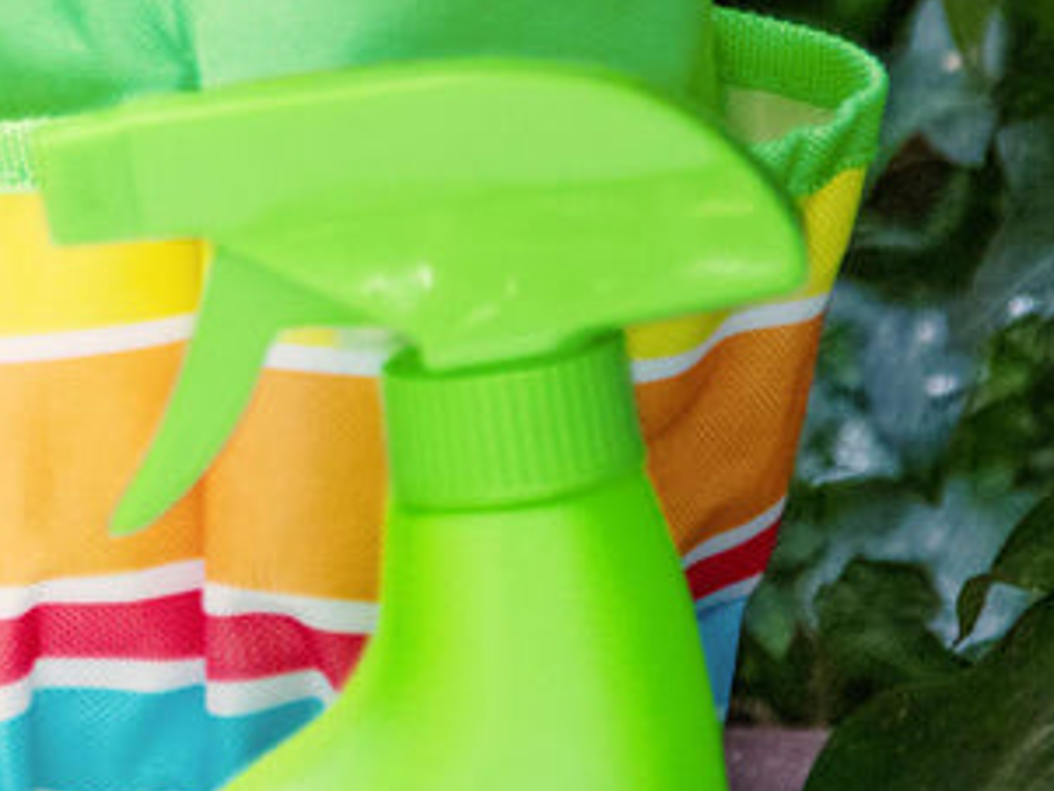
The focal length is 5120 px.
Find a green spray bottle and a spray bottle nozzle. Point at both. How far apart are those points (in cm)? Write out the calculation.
Green spray bottle: pixel (502, 670), depth ≈ 74.1 cm
Spray bottle nozzle: pixel (414, 222), depth ≈ 73.7 cm
Offset in the image plane ≈ 6.6 cm
Depth offset = 74.1 - 73.7 = 0.4 cm
Straight-line distance = sqrt(offset in the image plane^2 + depth offset^2) = sqrt(6.6^2 + 0.4^2) = 6.6 cm
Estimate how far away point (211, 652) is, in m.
0.815
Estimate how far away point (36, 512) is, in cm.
81.3
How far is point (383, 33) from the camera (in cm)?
78.6
